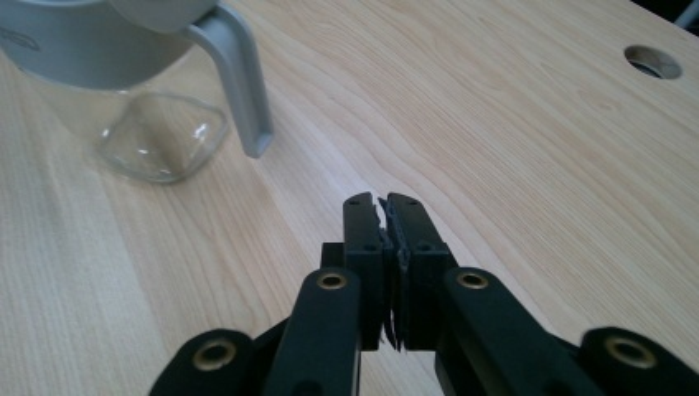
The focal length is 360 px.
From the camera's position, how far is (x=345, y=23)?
312 mm

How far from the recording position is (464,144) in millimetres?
244

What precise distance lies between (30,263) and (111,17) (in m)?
0.130

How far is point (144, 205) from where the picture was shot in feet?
0.646

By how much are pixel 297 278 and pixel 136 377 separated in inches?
3.15

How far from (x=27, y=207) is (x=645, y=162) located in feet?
1.270

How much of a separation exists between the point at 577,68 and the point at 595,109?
0.169 ft

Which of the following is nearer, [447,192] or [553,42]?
[447,192]

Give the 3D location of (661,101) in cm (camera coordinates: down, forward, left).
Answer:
(-7.9, 29.1, -25.6)

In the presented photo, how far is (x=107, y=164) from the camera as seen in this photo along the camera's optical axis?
0.210m

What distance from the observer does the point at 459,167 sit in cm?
23.3

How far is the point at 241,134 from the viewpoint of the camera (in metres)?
0.178

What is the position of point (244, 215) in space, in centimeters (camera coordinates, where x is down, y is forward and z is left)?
(1.0, 19.9, 5.8)

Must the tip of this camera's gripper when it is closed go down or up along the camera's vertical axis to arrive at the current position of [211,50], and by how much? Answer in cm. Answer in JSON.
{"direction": "up", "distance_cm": 6.6}

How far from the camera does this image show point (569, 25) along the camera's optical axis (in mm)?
346

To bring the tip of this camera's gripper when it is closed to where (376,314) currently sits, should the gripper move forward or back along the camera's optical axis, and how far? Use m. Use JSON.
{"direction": "back", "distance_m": 0.034}

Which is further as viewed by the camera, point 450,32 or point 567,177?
point 450,32

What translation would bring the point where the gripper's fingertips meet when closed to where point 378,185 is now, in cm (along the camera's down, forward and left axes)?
(-1.4, 10.6, -0.9)

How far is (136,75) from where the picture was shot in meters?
0.145

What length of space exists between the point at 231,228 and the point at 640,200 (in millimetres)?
256

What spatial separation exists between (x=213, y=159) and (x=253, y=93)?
68 millimetres

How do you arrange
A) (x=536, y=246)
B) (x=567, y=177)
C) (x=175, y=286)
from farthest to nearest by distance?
1. (x=567, y=177)
2. (x=536, y=246)
3. (x=175, y=286)

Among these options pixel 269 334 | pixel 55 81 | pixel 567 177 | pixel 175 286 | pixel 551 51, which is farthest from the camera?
pixel 551 51

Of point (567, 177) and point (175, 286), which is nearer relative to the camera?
point (175, 286)

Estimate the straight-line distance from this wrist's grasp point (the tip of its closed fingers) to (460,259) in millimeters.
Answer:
103

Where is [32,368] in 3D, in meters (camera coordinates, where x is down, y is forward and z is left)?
(0.072, 0.150, 0.134)

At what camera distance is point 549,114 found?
27.0cm
